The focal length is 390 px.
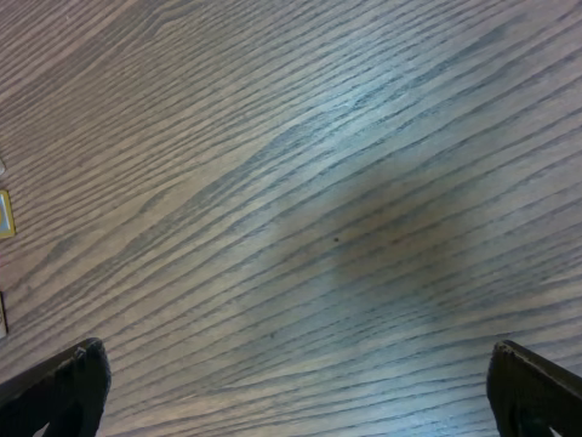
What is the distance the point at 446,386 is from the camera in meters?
0.202

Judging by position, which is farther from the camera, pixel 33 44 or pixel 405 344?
pixel 33 44

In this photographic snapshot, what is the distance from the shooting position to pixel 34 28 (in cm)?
23.4

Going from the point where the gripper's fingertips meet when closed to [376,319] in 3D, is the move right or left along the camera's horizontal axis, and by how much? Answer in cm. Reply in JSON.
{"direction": "right", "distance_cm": 4.4}

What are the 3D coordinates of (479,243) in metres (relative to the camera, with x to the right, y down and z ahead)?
(0.092, 0.012, 0.191)

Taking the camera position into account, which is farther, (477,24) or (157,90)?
(157,90)

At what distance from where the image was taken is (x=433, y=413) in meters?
0.205

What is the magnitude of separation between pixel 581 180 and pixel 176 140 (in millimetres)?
204

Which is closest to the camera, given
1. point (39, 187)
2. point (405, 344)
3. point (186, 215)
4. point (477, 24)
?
point (477, 24)

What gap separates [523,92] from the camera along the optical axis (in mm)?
179

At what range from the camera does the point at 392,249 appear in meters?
0.201

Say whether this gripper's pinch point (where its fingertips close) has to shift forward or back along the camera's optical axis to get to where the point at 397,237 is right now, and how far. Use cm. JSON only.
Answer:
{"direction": "forward", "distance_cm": 10.5}

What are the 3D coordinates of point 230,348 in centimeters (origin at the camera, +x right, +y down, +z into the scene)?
(-3.5, 7.5, 22.8)

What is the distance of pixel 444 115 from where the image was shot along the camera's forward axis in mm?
188

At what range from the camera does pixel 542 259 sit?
0.607 ft

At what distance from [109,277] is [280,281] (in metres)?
0.108

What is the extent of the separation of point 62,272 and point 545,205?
0.275 meters

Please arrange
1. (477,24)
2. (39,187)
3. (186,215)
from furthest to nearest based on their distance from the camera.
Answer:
(39,187) > (186,215) > (477,24)

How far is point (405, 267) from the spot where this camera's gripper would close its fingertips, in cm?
12.0

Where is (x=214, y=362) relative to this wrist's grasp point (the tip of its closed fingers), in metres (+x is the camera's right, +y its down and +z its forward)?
(-0.046, 0.050, 0.137)

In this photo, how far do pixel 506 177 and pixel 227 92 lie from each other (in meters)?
0.147

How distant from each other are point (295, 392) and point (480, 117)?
0.574 ft

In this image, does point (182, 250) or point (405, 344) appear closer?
point (405, 344)

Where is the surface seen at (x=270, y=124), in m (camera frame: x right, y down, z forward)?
(-0.010, -0.050, 0.208)

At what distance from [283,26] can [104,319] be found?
0.202 meters

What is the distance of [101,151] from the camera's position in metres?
0.233

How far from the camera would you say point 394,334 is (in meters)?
0.205
